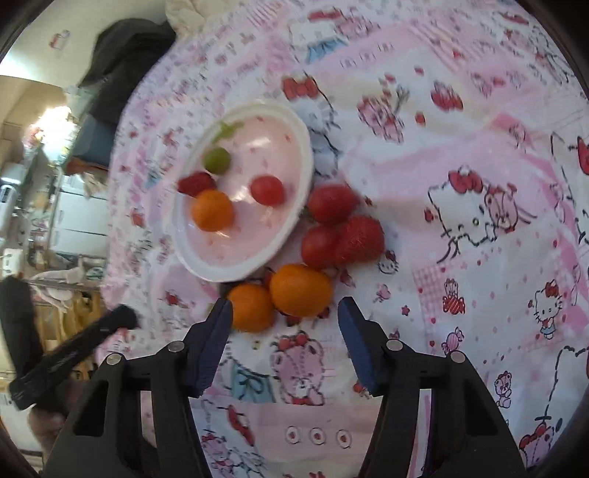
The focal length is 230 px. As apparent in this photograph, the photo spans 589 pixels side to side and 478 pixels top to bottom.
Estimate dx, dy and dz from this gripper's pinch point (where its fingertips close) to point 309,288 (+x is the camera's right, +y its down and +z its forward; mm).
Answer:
(15, -7, 19)

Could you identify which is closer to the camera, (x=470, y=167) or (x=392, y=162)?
(x=470, y=167)

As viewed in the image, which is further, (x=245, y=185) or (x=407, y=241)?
(x=245, y=185)

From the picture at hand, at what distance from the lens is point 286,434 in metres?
0.141

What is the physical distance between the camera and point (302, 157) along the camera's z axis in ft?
0.591

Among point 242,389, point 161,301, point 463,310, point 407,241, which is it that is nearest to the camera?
point 463,310

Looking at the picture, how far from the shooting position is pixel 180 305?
25.9cm

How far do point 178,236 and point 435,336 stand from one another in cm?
27.5

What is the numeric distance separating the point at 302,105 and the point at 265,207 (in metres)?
0.111

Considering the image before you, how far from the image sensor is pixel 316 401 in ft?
0.457

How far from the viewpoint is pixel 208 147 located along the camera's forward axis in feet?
0.858

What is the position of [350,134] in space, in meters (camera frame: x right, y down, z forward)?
(0.055, -0.093, 0.169)

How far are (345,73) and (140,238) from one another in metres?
0.371

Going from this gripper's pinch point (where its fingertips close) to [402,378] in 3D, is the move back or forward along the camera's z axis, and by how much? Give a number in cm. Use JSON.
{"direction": "back", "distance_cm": 7.3}

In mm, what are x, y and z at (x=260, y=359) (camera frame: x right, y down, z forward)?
(-21, 97, 175)

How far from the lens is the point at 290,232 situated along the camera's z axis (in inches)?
7.34

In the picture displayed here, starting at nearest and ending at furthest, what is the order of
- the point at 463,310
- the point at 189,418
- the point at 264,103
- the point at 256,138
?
the point at 189,418, the point at 463,310, the point at 264,103, the point at 256,138

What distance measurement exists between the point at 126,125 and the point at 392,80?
1.814ft

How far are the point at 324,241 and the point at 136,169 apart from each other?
40.7 cm

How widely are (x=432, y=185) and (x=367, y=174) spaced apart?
0.049 m

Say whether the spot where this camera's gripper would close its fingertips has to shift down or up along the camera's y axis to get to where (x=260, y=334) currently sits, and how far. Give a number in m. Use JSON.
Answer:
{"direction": "down", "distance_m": 0.042}

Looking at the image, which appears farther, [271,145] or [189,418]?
[271,145]

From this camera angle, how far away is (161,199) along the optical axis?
31.1 centimetres

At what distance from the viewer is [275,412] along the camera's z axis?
0.153 m

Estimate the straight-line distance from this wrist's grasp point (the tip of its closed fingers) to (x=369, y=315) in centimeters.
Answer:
5.9

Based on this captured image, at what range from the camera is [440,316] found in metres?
0.109

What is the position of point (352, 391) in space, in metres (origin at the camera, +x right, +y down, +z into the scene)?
(0.047, 0.102, 0.128)
